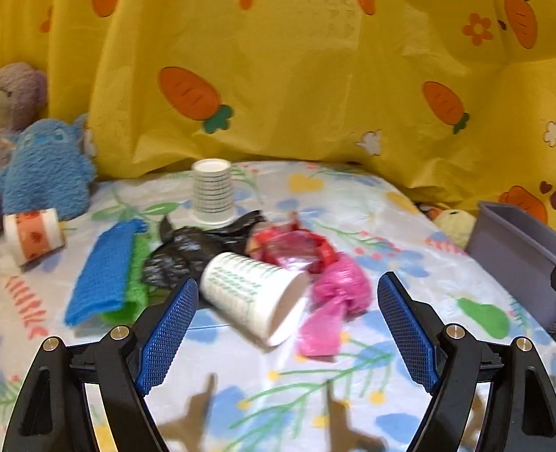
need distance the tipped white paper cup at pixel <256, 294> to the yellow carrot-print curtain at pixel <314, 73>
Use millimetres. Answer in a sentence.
The distance of the tipped white paper cup at pixel <256, 294> from the yellow carrot-print curtain at pixel <314, 73> is about 363 millimeters.

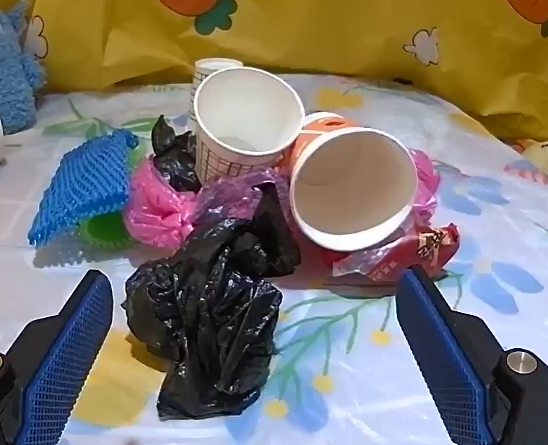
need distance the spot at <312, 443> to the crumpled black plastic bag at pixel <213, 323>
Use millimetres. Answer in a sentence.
The distance of the spot at <312, 443> from the crumpled black plastic bag at pixel <213, 323> is about 73 millimeters.

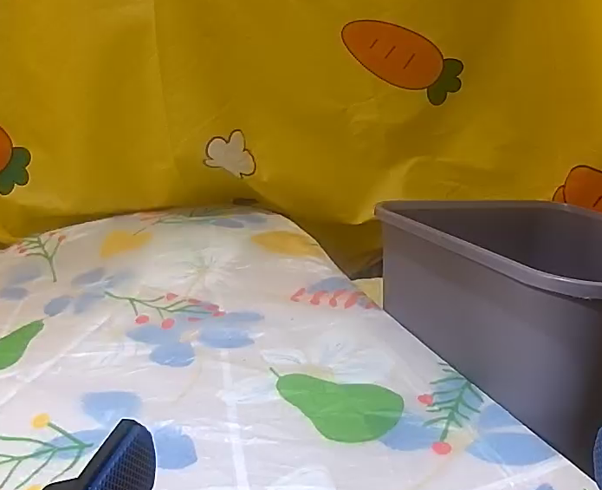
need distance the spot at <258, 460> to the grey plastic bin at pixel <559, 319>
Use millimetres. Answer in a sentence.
The distance of the spot at <258, 460> from the grey plastic bin at pixel <559, 319> is about 175 millimeters.

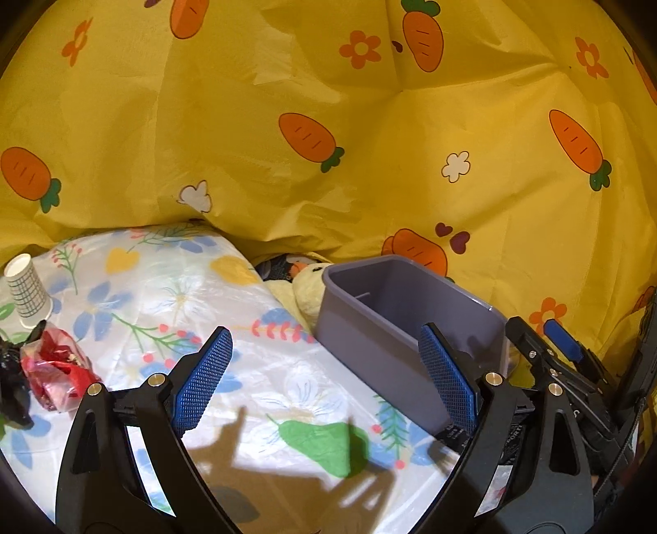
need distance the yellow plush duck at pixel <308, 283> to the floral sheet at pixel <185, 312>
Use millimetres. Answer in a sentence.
The distance of the yellow plush duck at pixel <308, 283> from the floral sheet at pixel <185, 312> is about 222 millimeters.

